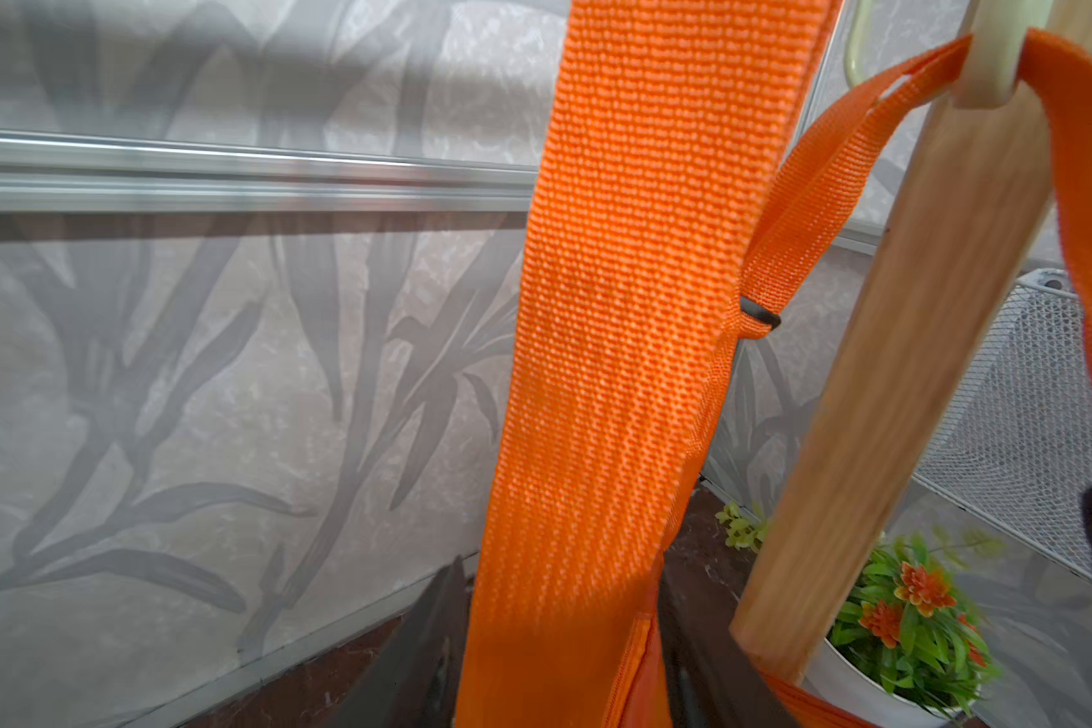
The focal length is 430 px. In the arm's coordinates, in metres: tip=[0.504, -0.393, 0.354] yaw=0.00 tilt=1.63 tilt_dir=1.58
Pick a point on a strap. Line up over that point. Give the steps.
Strap: pixel (614, 293)
Going straight down, the gripper lands at: (561, 586)
Offset right in the image ≈ 0.002 m
Offset up in the image ≈ 0.007 m
Image right, in the arm's axes = (cos(yaw), sin(yaw)) = (cos(0.00), sin(0.00)) = (1.000, 0.000)
Image up, in the arm's axes = (-sin(yaw), cos(yaw)) = (0.000, 1.000)
Move = offset right × image right + offset up × image up = 0.002 × (1.000, 0.000) + 0.007 × (0.000, 1.000) = (0.002, 0.007) m
Goal = tip + move = (0.504, -0.393) + (0.002, 0.007) = (0.506, -0.386) m
Distance to move = √(0.002² + 0.007²) = 0.007 m
Lined up already (within 0.02 m)? 0.007 < 0.02, so yes
